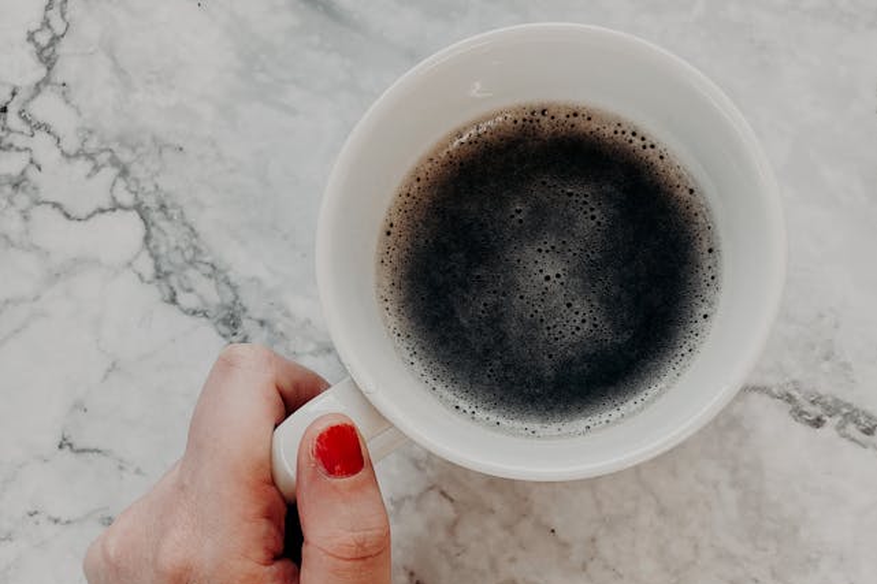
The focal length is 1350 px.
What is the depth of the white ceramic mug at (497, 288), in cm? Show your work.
Endpoints: (316, 259), (784, 259)
Physical span ≈ 9.9 cm
Span in pixels = 784 - 316 = 468 px
Depth = focal length × physical span / span in pixels = 1350 × 9.9 / 468 = 28.6 cm
